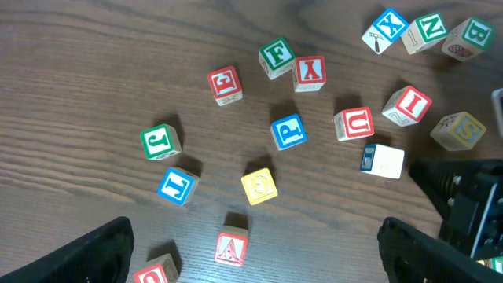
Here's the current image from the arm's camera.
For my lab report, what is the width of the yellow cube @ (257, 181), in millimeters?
About 30 millimeters, judging by the image.
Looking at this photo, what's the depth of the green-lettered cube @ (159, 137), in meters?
0.266 meters or so.
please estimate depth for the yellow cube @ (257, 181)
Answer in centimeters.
Looks like 26.2 centimeters.
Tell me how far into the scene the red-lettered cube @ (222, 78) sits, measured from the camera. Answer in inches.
I'd say 10.7 inches.
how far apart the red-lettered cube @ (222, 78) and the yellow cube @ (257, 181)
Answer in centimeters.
About 11.5 centimeters.
